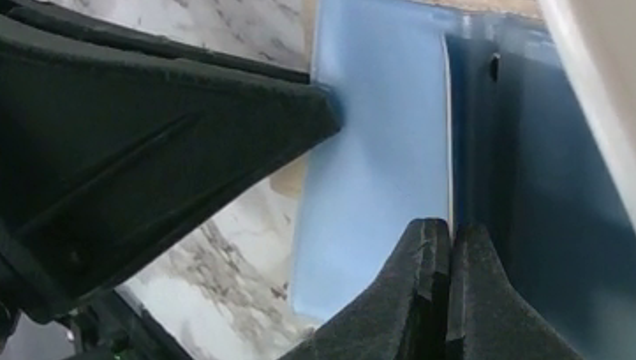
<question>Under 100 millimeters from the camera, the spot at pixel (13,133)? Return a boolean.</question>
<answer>false</answer>
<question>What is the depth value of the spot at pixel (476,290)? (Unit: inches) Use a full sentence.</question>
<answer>Seen from the camera, the spot at pixel (476,290) lies at a depth of 4.1 inches.</answer>
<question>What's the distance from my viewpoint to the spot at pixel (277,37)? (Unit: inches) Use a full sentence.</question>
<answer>The spot at pixel (277,37) appears at a camera distance of 9.7 inches.</answer>
